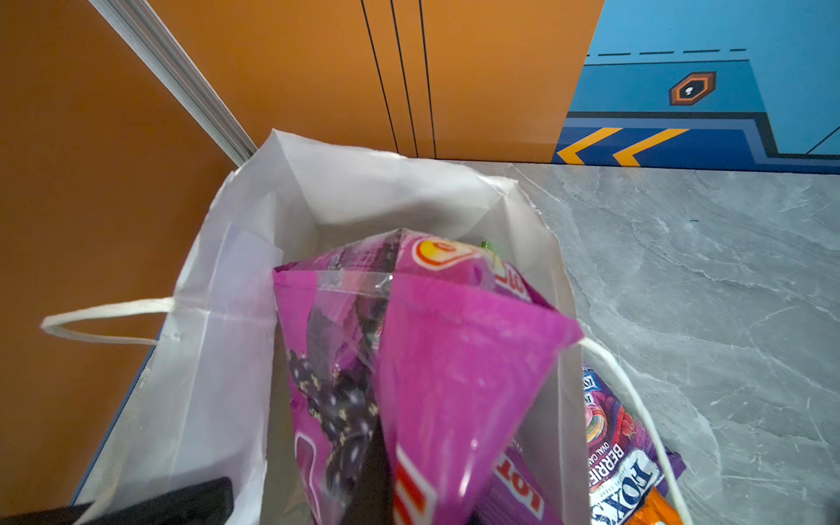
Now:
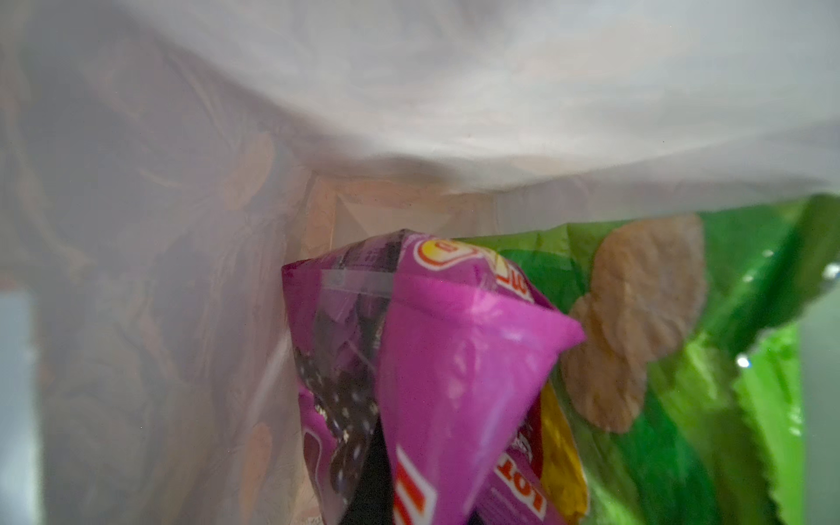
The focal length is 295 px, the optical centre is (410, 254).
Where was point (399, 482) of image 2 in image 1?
on the gripper
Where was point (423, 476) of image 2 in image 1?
moved
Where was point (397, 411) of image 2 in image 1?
on the gripper
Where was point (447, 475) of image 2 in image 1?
moved
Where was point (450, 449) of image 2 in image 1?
moved
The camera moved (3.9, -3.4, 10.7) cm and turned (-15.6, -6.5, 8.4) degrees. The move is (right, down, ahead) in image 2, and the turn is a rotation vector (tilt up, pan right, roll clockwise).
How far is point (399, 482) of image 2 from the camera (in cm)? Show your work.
Same point in image 1: it moves with the camera, so can't triangulate
Estimated depth ≈ 6.1 cm
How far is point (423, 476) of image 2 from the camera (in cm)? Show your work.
Same point in image 1: it moved, so can't triangulate
Estimated depth ≈ 5.9 cm
